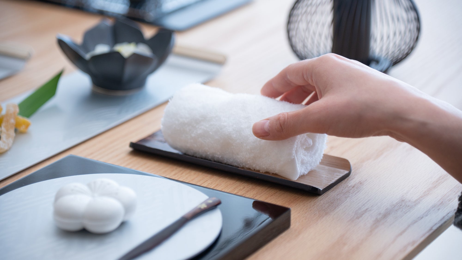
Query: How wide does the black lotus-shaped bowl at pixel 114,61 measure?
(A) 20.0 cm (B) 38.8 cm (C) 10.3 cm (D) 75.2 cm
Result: C
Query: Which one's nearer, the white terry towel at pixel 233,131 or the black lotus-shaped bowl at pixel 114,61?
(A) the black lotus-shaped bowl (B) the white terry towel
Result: B
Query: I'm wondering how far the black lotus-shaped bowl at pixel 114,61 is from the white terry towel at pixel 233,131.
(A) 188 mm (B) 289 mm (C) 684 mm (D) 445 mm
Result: A
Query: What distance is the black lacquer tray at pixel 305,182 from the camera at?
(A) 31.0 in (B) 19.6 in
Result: B
